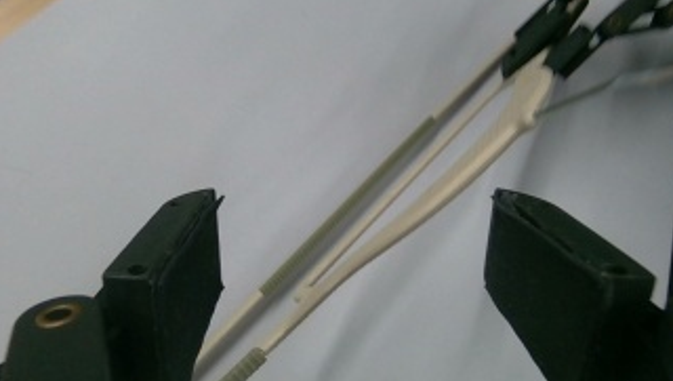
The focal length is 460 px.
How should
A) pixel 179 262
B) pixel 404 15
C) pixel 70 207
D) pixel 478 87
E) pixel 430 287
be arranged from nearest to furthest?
pixel 179 262, pixel 430 287, pixel 70 207, pixel 478 87, pixel 404 15

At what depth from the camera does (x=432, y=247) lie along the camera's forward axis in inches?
9.82

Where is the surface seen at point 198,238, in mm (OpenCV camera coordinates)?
(-26, 9, 85)

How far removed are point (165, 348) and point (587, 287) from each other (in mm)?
66

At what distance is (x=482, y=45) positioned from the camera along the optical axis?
351 mm

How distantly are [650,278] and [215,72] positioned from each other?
12.54 inches

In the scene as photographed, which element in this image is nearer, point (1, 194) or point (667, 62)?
point (1, 194)

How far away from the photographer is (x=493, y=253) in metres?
0.10

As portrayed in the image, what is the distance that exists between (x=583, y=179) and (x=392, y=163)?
0.364 ft

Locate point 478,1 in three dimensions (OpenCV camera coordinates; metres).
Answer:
(0.116, -0.156, 0.384)

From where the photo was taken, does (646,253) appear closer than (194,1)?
Yes

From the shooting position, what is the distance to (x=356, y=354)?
216 mm

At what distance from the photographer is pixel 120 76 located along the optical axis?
337 mm

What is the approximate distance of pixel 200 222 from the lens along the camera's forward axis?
0.09 meters

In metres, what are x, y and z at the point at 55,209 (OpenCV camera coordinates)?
(-0.171, 0.012, 0.266)

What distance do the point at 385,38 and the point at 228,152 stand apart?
0.16 m

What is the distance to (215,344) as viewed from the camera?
0.22 meters

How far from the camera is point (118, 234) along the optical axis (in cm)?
25.5

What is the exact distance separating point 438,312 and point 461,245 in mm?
42

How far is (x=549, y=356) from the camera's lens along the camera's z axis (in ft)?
0.27

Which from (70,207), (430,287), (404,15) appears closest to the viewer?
(430,287)

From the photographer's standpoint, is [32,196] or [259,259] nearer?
[259,259]

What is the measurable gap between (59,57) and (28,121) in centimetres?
7.0
